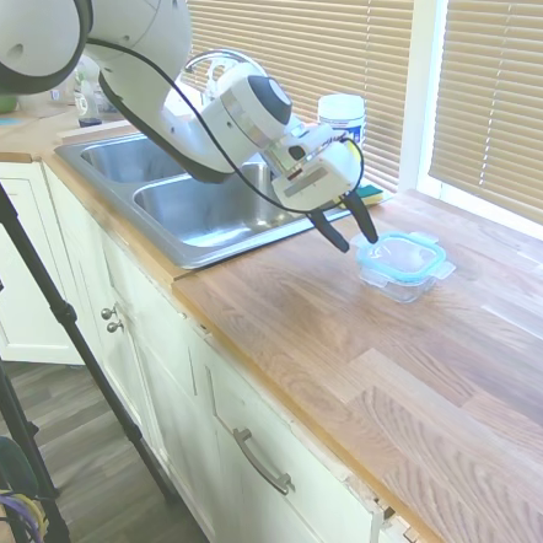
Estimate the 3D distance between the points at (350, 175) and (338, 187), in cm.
3.2
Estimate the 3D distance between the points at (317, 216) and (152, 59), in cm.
42.2
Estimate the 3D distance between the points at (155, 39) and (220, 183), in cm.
27.8
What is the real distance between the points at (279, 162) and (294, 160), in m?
0.030
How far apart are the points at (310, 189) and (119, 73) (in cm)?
37.0
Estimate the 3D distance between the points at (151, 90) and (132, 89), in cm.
2.0
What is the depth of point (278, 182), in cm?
85.1
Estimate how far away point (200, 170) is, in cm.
68.6
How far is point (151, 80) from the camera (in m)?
0.510
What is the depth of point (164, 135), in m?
0.610
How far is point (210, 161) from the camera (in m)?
0.682
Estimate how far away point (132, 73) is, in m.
0.492
